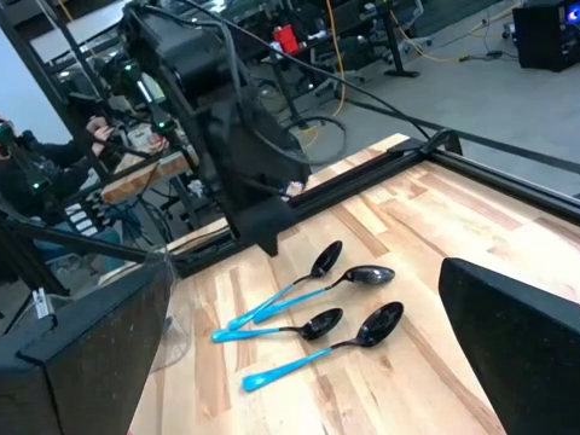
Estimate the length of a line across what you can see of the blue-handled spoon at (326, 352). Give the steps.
True size: about 19.2 cm
Endpoints: (251, 391), (402, 313)
Size in pixels = sqrt((402 - 251)^2 + (391 - 313)^2) = 170 px
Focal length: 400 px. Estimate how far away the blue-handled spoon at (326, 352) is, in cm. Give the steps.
Distance from the camera = focal length * true size / size in pixels = 400 * 19.2 / 170 = 45.2 cm
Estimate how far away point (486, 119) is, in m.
2.979
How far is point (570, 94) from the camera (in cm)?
276.2
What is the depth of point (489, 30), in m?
4.841
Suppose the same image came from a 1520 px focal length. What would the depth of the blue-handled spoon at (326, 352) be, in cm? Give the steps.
Distance from the camera = focal length * true size / size in pixels = 1520 * 19.2 / 170 = 171.7 cm
